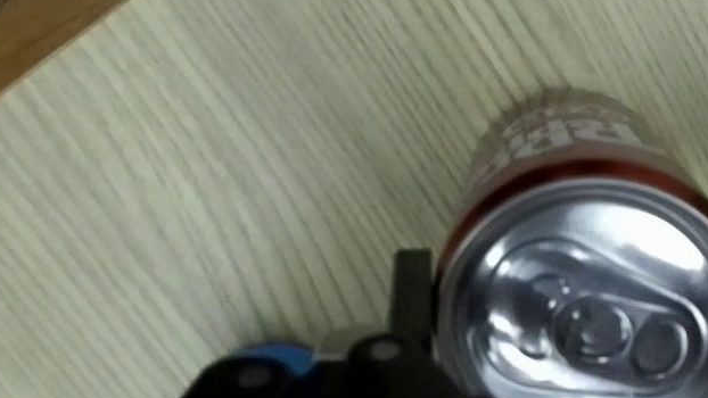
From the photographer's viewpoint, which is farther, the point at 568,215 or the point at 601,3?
the point at 601,3

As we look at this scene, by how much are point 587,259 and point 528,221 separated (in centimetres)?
1.2

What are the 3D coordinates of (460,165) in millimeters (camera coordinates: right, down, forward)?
(32, -10, 244)

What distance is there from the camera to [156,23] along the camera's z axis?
253 mm

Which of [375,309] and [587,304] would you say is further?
[375,309]

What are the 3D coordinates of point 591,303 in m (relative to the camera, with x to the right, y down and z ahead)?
(0.040, 0.018, 0.138)

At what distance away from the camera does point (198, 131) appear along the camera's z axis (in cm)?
25.8

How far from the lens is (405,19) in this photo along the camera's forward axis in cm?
23.7

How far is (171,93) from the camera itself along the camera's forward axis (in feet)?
0.843

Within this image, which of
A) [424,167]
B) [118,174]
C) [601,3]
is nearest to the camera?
[601,3]

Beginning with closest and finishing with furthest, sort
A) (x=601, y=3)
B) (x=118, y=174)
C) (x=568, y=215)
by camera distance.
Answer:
(x=568, y=215)
(x=601, y=3)
(x=118, y=174)

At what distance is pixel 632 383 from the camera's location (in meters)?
0.139

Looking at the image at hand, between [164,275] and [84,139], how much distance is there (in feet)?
0.161

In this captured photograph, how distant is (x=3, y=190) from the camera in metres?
0.277

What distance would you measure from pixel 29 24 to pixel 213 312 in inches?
39.66

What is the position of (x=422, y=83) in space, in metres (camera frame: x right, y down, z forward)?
(0.020, -0.033, 0.240)

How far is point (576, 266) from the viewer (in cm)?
13.8

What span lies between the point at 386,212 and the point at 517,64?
0.059m

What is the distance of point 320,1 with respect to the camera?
0.241m

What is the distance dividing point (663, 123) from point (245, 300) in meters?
0.139

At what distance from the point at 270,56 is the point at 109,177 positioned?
2.59 inches

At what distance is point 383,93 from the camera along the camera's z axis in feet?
0.799
